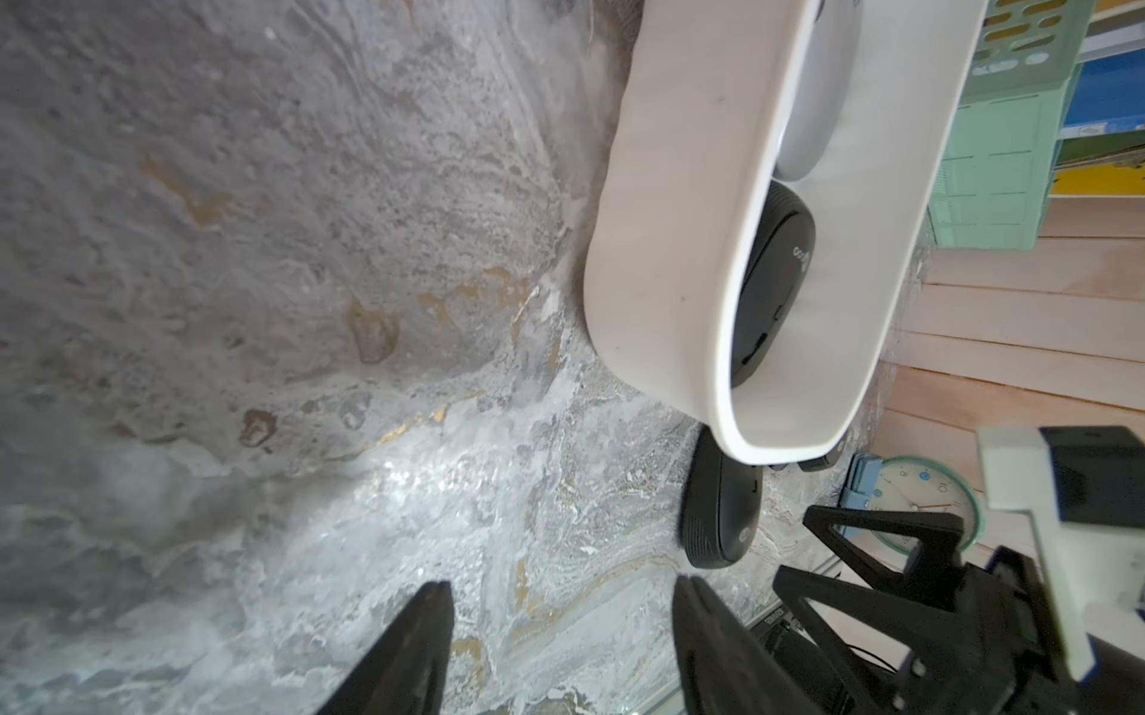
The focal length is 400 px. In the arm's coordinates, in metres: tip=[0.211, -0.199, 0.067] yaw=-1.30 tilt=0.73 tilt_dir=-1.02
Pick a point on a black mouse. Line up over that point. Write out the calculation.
Black mouse: pixel (721, 490)
Spot straight below the gripper: (457, 490)
Offset right in the picture: about 0.141 m
Offset up in the picture: about -0.048 m
Picture right, in the arm's axes = (cos(yaw), sin(yaw)) = (cos(-1.30), sin(-1.30)) = (0.267, -0.964)
Picture up, in the arm's axes = (-sin(yaw), cos(yaw)) = (0.964, 0.267)
Move = offset right * picture right + offset up * picture up = 0.141 * (0.267, -0.964) + (-0.048) * (0.964, 0.267) = (-0.009, -0.149) m
Goal = tip + move = (0.211, -0.199) + (-0.009, -0.149) = (0.202, -0.348) m
Length of the move = sqrt((-0.009)^2 + (-0.149)^2) = 0.149 m
Lined up already (within 0.02 m)? 0.149 >= 0.02, so no
